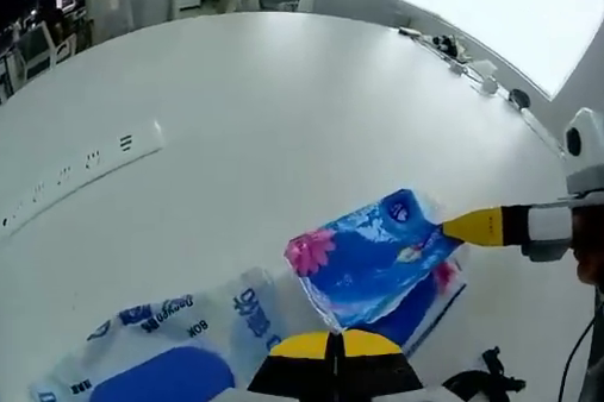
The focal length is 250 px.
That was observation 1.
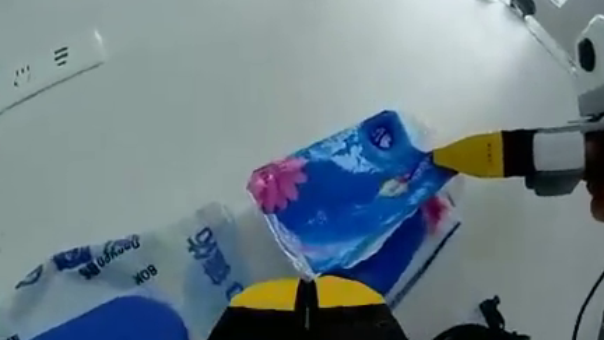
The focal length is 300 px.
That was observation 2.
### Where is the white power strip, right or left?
Left

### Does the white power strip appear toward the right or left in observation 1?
Left

